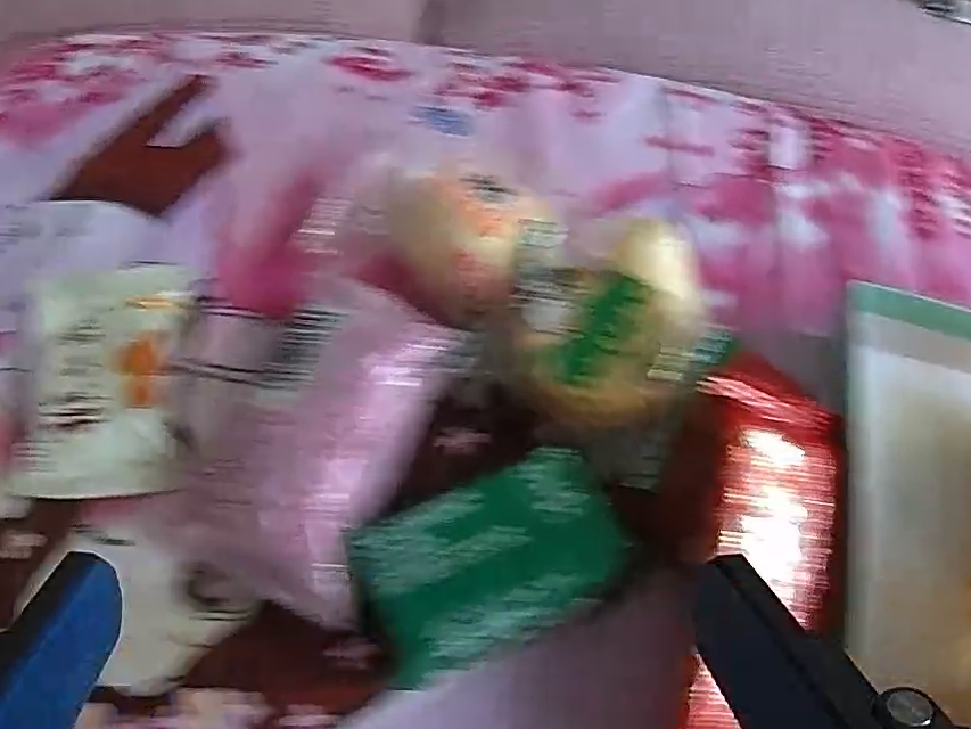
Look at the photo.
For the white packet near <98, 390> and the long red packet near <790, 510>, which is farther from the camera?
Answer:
The white packet.
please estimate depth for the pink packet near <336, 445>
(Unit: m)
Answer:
0.188 m.
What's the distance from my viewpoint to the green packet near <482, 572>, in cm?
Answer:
17.2 cm.
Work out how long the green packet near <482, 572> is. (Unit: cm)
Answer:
7.2 cm.
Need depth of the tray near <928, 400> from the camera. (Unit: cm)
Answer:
20.8 cm.
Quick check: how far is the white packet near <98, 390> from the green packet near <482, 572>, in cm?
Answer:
14.0 cm.
